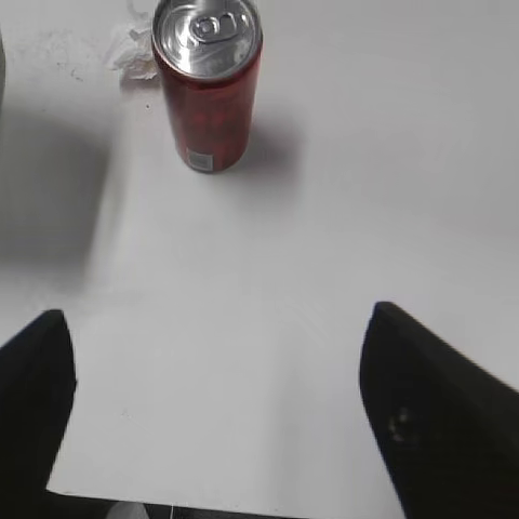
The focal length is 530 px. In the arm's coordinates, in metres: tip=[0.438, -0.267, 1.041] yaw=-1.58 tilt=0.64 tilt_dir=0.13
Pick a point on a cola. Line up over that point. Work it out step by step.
Cola: pixel (207, 85)
Spot straight below the gripper: (250, 350)
Gap right in the picture: about -0.014 m
Gap up in the picture: about 0.128 m
Picture right, in the arm's axes = (cos(yaw), sin(yaw)) = (cos(-1.58), sin(-1.58)) = (-0.009, -1.000)
Picture up, in the arm's axes = (-sin(yaw), cos(yaw)) = (1.000, -0.009)
Move = gap right * picture right + gap up * picture up = -0.014 * (-0.009, -1.000) + 0.128 * (1.000, -0.009) = (0.128, 0.013) m
Goal = tip + move = (0.438, -0.267) + (0.128, 0.013) = (0.566, -0.254) m
Length of the move = sqrt(0.128^2 + 0.013^2) = 0.129 m
Lined up to begin with (within 0.02 m)? 0.129 >= 0.02, so no
